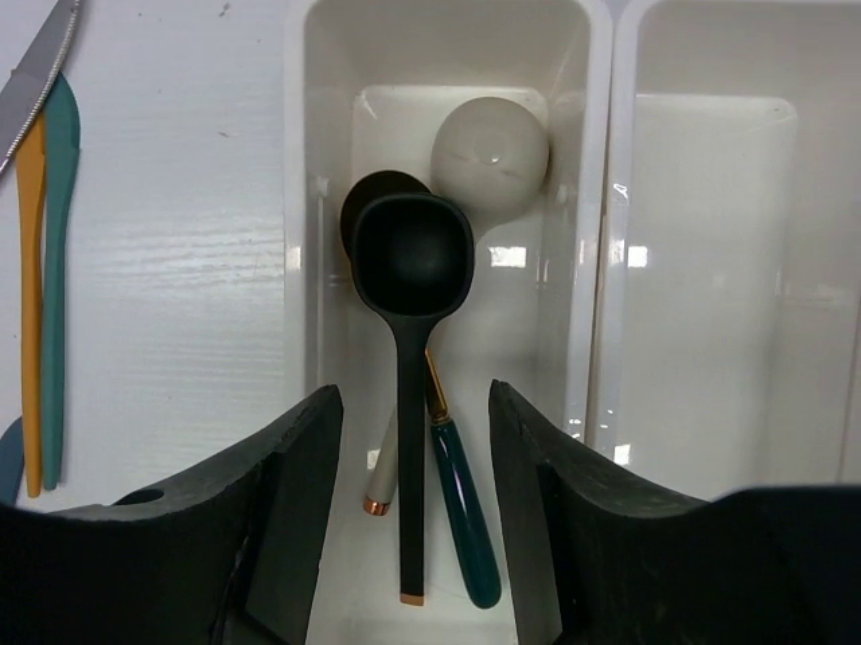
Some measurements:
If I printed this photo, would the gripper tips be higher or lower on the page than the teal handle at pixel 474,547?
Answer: higher
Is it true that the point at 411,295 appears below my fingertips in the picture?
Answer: no
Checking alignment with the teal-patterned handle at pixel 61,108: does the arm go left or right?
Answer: left
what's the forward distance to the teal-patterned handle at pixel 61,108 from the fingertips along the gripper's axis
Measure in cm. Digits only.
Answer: 13.4
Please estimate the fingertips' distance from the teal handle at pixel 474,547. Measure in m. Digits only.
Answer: 0.103
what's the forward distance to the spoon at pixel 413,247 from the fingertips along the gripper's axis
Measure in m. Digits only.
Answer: 0.062
